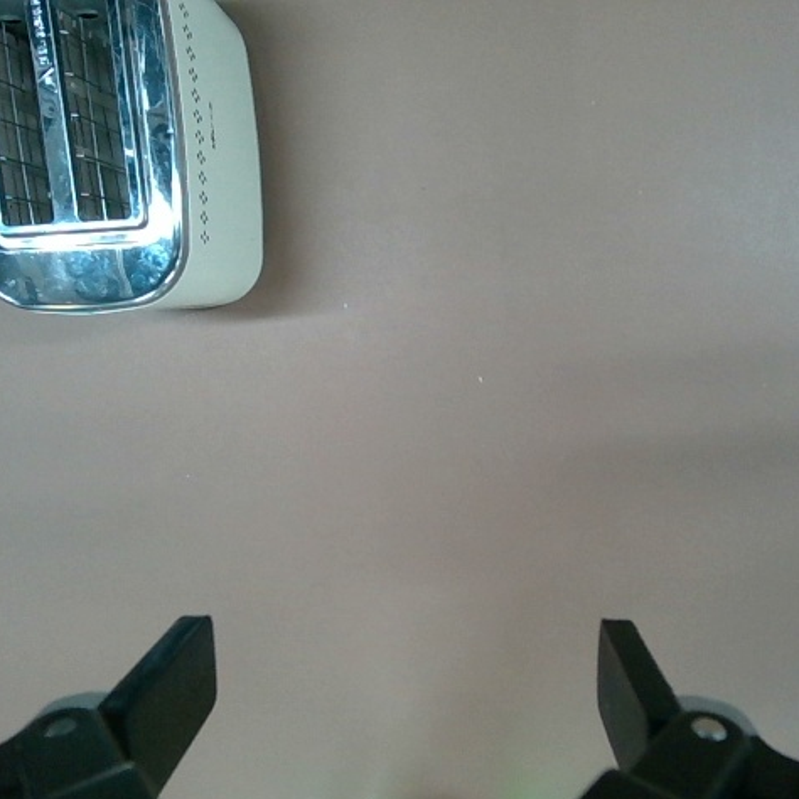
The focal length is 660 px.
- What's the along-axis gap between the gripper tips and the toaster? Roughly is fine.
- roughly 29 centimetres
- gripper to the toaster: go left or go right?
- left
